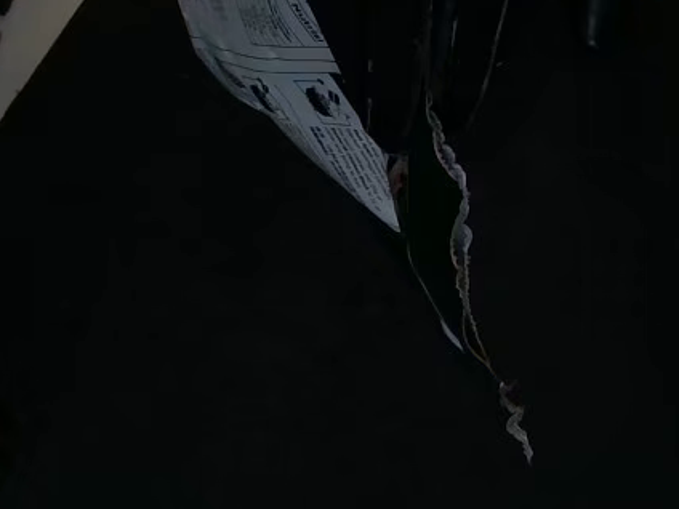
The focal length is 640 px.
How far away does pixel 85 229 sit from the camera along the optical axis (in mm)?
612

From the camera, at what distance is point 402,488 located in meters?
0.74

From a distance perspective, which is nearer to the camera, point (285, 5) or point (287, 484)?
point (285, 5)

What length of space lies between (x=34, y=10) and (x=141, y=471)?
487 millimetres

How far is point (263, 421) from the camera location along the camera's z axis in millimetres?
719

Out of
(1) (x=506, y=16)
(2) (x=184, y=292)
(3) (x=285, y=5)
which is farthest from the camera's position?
(2) (x=184, y=292)

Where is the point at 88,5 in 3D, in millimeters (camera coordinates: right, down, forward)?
(-208, -207, 525)

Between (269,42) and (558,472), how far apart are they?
729mm

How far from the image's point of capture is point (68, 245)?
0.62 metres

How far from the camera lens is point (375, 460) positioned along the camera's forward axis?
2.403 feet

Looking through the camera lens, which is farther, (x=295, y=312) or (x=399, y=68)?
(x=295, y=312)

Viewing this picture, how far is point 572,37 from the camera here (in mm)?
635

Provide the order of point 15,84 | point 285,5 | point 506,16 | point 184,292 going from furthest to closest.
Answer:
point 184,292 → point 15,84 → point 285,5 → point 506,16

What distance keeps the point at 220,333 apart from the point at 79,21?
1.110ft

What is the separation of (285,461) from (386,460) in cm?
11.4

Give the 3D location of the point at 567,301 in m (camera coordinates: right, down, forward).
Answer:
(0.255, 0.052, 0.708)

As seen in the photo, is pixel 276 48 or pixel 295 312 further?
pixel 295 312

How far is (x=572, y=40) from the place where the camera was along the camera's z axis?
2.088 feet

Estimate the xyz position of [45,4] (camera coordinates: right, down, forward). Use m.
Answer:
(-0.232, -0.198, 0.500)

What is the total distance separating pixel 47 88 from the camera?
0.55m

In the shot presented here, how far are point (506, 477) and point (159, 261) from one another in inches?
18.27

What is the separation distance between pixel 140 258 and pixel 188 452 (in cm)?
22.7

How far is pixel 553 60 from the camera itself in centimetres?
63.9
